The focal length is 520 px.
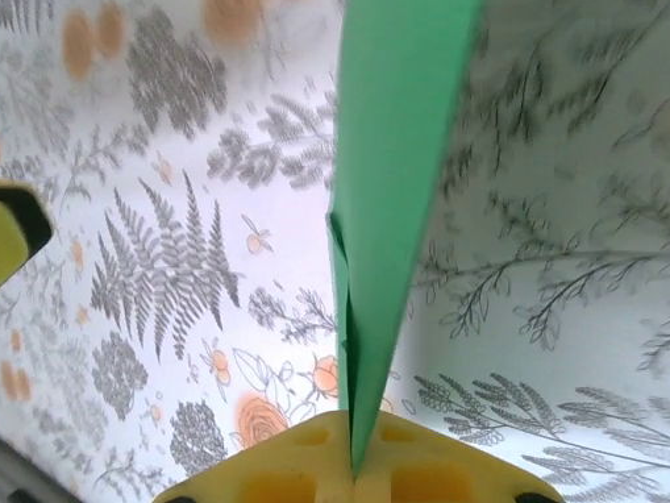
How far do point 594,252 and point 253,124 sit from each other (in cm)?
14.2

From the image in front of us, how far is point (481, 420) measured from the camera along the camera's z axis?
16.5 centimetres

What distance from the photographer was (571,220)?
13.8 cm

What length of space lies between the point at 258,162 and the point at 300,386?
0.096 m

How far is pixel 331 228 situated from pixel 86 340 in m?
0.259

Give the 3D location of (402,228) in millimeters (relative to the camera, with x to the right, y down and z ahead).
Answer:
(9, -3, 67)

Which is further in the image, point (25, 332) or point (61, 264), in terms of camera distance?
point (25, 332)

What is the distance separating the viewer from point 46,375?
0.416 meters

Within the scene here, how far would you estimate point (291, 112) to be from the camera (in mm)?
200

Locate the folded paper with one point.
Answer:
(408, 96)

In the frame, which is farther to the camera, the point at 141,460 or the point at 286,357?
the point at 141,460

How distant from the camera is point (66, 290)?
0.367 metres

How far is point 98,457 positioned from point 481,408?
31.5cm

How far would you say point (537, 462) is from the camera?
15.5 cm

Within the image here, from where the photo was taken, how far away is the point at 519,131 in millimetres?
144

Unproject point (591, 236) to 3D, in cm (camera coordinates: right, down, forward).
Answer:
(6.9, -0.4, 13.5)

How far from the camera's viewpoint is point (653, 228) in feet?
0.411
